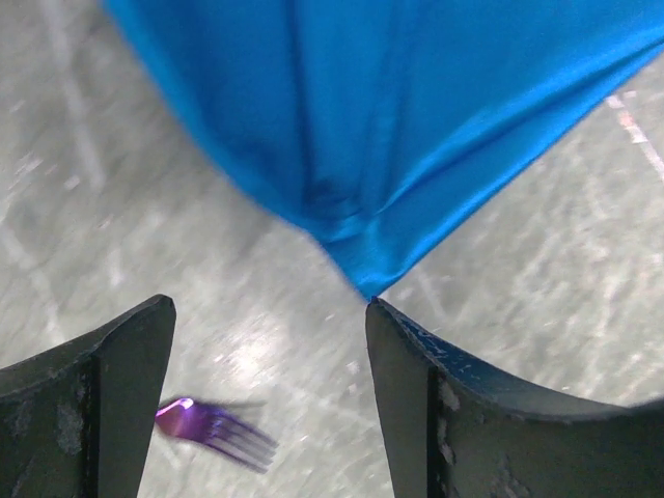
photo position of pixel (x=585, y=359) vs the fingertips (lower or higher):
Lower.
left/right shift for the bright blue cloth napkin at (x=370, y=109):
1.7 inches right.
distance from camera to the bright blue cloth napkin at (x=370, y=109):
7.9 inches.
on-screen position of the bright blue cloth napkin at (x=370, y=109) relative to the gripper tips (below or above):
Above.
